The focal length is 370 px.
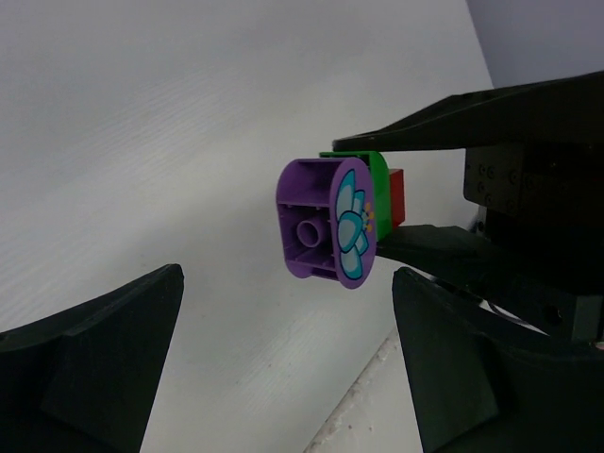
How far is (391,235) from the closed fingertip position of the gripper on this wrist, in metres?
0.078

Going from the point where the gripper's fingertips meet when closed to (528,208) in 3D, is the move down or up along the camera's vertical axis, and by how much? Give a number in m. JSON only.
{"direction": "up", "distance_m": 0.028}

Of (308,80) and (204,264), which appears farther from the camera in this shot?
(308,80)

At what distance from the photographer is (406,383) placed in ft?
1.585

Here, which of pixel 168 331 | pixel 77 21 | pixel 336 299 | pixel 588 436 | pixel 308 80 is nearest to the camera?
pixel 588 436

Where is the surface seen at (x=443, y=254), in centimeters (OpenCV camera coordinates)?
(7.0, 1.1, 17.7)

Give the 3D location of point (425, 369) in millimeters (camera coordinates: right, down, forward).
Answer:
(38, 41, 110)

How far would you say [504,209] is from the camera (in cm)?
18.6

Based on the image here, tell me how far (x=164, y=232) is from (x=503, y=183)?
23.9cm

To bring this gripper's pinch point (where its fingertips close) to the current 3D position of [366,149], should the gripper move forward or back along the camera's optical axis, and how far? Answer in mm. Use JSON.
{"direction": "forward", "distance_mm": 35}

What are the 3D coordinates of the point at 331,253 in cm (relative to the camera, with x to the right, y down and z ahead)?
(1.5, 1.0, 17.0)

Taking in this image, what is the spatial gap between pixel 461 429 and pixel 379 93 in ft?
1.370

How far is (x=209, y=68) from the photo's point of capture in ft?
1.030

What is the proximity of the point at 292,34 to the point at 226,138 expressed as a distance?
133 millimetres

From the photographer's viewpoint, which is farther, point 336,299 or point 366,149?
point 336,299

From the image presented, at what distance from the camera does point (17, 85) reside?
0.777 feet

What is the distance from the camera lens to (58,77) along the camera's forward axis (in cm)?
25.0

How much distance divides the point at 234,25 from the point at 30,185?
0.697ft

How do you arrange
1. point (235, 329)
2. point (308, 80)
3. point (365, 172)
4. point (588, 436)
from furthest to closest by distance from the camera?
point (308, 80) → point (235, 329) → point (365, 172) → point (588, 436)

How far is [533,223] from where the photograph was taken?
16.8 centimetres

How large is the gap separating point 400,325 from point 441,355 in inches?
1.61

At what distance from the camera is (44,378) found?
0.071 m

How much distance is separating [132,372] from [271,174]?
265mm

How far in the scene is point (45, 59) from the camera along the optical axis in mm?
245

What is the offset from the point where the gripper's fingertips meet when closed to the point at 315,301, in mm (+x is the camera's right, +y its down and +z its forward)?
(24, 56, 239)

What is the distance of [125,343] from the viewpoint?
103mm

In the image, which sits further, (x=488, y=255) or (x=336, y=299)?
(x=336, y=299)
